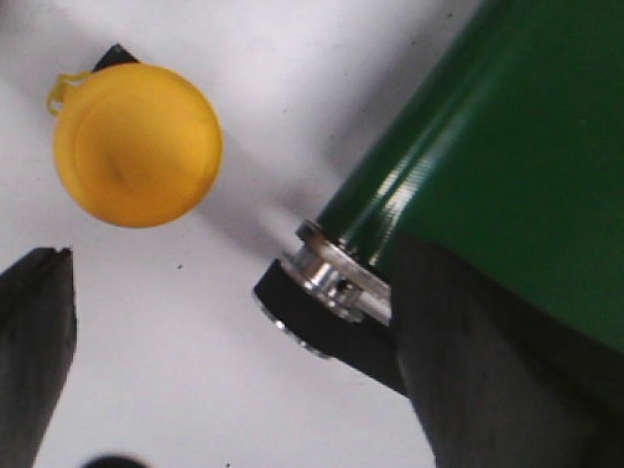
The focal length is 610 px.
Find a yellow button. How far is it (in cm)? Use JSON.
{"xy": [139, 140], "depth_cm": 13.6}
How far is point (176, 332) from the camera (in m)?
0.225
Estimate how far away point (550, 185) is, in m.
0.161
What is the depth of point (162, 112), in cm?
13.6
